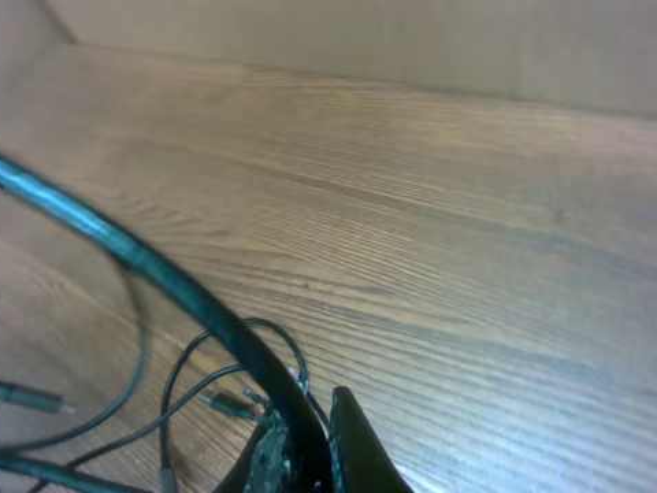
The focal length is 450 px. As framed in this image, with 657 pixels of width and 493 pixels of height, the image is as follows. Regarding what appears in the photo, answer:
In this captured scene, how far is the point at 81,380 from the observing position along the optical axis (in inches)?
16.44

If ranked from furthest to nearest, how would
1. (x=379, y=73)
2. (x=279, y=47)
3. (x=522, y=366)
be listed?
(x=279, y=47) > (x=379, y=73) > (x=522, y=366)

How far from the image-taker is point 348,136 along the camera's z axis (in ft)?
1.652

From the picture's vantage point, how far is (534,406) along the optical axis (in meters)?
0.306

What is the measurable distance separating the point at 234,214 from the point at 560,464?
1.197 feet

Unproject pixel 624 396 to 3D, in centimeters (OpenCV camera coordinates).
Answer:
(19.8, 10.0, 29.5)

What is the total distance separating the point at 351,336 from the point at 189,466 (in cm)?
16.3

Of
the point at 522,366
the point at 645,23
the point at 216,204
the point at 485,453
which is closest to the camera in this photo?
the point at 485,453

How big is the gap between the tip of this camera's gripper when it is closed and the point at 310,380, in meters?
0.275

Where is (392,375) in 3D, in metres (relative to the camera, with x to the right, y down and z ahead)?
(0.049, 0.100, 0.343)

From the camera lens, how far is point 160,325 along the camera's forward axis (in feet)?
1.404

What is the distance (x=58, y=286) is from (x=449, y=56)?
499 mm

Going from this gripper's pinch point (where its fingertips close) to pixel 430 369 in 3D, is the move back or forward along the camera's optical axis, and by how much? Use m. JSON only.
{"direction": "forward", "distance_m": 0.244}

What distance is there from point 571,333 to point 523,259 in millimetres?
70

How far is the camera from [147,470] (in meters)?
0.354

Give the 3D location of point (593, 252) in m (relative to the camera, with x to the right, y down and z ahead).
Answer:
(0.212, 0.005, 0.354)

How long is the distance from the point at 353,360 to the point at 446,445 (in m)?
0.092

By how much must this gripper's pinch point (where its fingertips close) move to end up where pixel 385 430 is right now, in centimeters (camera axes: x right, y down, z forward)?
(4.2, 10.0, 22.8)

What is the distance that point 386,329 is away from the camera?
366mm

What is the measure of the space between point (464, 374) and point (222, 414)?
19.5 centimetres

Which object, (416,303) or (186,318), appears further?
(186,318)

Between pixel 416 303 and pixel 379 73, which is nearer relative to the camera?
pixel 416 303

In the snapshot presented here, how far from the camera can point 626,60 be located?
385mm

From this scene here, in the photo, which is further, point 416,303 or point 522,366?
point 416,303

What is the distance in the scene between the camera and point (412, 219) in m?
0.418

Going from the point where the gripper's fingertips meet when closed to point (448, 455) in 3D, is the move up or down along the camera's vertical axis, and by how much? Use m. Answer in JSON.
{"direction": "down", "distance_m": 0.109}

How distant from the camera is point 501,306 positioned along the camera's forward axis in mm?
350
